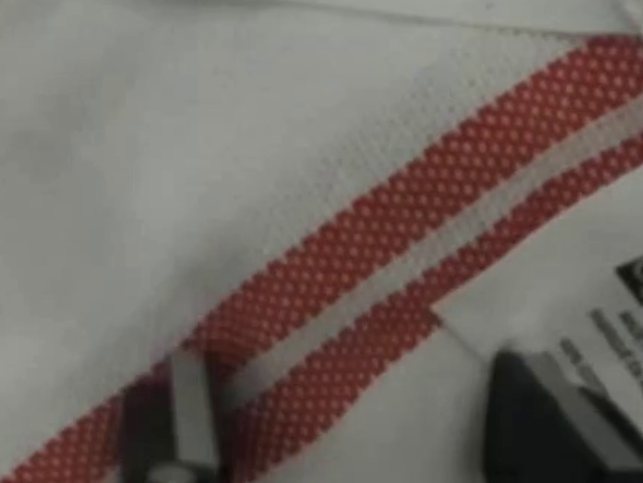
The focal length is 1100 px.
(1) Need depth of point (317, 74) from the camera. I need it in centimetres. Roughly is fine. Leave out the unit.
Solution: 17
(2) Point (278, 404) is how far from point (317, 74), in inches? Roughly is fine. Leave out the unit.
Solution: 2
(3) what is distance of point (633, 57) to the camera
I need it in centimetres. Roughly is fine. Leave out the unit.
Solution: 17
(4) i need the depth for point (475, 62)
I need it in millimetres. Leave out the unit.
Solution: 169
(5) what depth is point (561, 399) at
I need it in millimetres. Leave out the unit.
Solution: 159
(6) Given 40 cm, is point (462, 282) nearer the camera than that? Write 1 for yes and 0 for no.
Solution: 1
